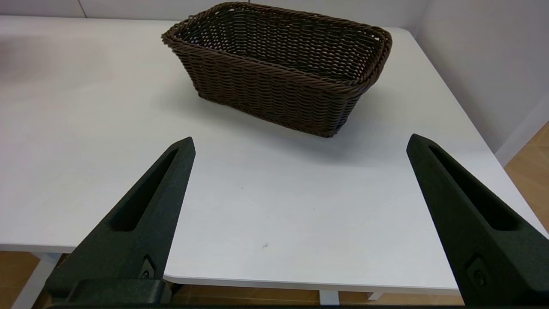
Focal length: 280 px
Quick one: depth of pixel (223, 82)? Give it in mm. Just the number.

392

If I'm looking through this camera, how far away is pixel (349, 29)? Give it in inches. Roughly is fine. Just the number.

17

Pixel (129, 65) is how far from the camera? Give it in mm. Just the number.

532

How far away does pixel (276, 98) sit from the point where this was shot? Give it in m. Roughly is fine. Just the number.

0.36

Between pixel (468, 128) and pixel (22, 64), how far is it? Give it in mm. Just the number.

796

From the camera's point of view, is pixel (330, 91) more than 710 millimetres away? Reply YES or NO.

NO.

